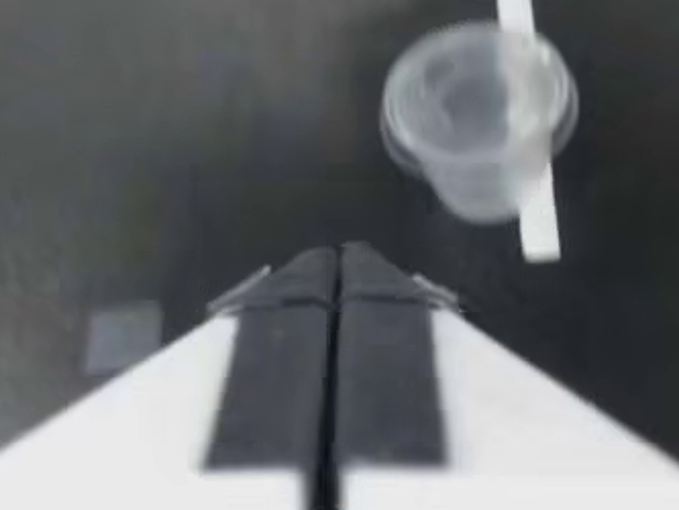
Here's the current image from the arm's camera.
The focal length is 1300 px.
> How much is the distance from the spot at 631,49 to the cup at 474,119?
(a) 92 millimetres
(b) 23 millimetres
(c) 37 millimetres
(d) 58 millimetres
d
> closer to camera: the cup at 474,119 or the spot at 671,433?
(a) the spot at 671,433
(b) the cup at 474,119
a
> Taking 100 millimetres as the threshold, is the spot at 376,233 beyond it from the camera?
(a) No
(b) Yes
b
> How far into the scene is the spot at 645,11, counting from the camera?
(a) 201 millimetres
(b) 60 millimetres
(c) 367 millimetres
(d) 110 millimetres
c
